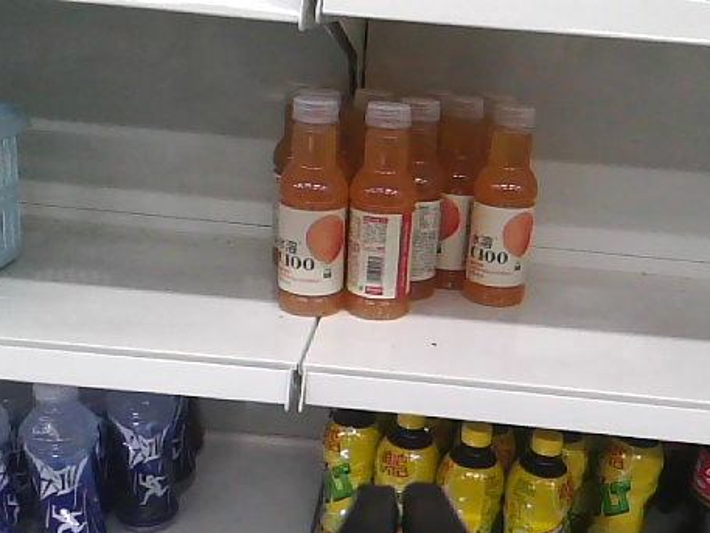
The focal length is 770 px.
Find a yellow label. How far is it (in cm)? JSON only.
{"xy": [535, 504], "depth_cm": 75.4}
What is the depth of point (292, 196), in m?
0.699
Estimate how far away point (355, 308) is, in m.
0.747
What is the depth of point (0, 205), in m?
0.764
